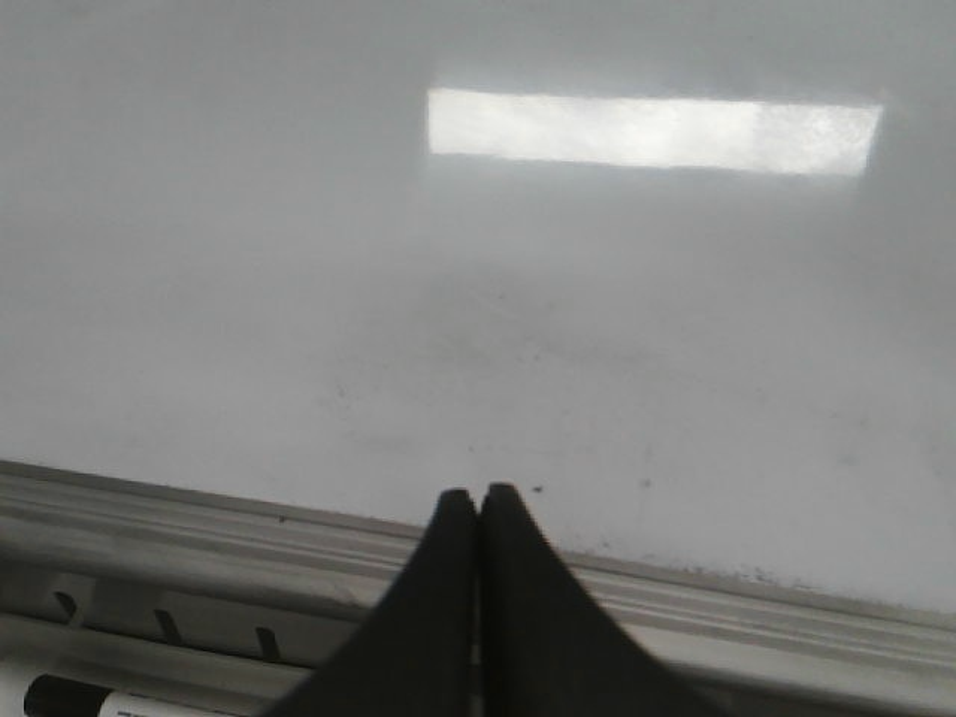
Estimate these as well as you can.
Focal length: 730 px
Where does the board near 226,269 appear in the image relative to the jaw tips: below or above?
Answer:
In the image, the board near 226,269 is above the jaw tips.
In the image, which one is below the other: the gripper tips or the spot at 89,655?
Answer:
In the image, the spot at 89,655 is below the gripper tips.
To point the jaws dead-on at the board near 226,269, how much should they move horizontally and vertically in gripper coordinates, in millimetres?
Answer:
The gripper should go 65 mm to the left and 23 mm up.
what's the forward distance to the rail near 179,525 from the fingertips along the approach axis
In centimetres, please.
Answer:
About 4.5 cm.
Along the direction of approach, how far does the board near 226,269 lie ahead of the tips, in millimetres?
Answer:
Roughly 84 mm.
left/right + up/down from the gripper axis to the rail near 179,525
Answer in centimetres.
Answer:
To line the gripper up with the rail near 179,525 in its own frame, it should move 6.9 cm to the left and 2.7 cm down.
